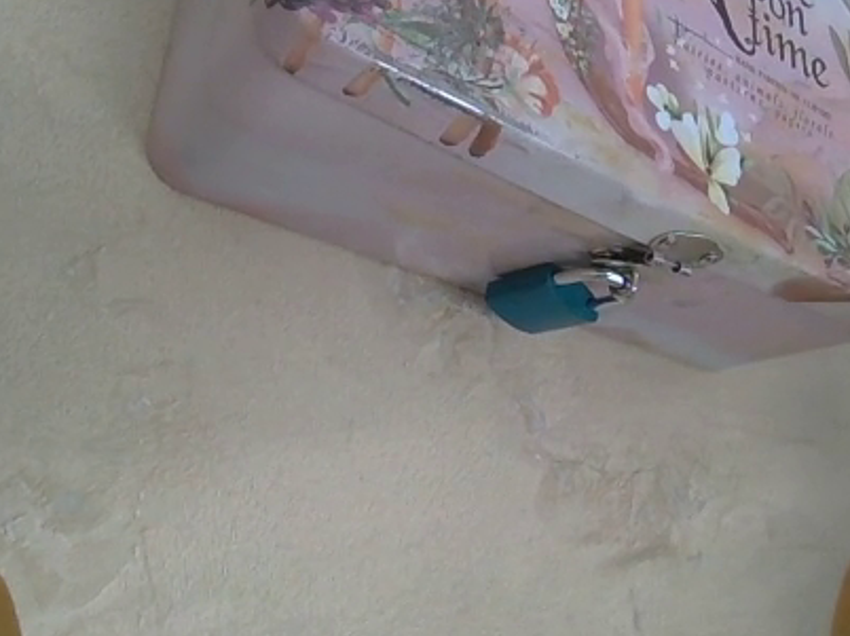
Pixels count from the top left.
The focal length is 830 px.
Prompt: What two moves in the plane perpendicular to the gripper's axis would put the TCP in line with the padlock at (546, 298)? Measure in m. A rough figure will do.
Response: 0.04 m right, 0.03 m down.

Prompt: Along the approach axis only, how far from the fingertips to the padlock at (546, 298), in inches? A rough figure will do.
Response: About 6 in.

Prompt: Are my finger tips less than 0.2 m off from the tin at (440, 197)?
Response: Yes.

